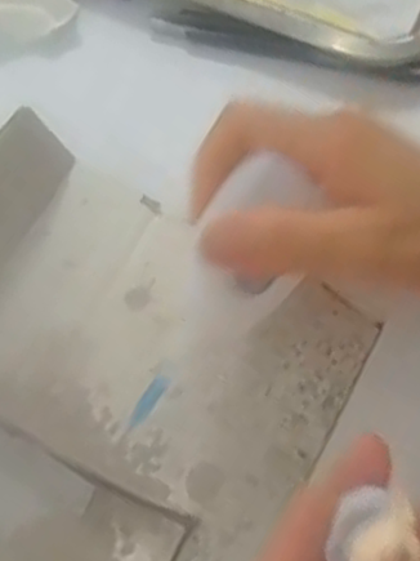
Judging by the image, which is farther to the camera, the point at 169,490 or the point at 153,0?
the point at 153,0

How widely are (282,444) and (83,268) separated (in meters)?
0.11

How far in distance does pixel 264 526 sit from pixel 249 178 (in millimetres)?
137

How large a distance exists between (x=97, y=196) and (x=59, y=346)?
0.07 metres

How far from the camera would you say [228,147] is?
32.9 centimetres

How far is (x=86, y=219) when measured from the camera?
0.40 metres

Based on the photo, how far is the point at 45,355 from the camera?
0.39 metres

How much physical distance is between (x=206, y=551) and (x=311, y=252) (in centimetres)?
12.4

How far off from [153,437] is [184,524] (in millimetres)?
35

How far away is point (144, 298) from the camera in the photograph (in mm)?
395

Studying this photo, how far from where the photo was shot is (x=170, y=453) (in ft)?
1.23

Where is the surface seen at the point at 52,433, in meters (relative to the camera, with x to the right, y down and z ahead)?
(-0.061, 0.058, 0.376)

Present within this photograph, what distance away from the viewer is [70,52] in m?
0.44

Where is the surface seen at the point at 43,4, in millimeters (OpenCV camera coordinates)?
(-82, -134, 435)

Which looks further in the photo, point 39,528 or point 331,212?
point 39,528

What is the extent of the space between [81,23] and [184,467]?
0.21 metres

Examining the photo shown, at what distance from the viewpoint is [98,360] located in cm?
38.8

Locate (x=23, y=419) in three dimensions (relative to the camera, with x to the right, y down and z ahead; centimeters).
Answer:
(-7.2, 5.3, 37.8)

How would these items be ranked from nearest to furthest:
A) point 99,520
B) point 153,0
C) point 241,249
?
point 241,249 → point 99,520 → point 153,0

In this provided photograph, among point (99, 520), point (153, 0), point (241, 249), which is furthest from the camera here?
point (153, 0)

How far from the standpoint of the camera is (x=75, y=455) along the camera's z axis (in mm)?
373

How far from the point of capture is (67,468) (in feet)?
1.22
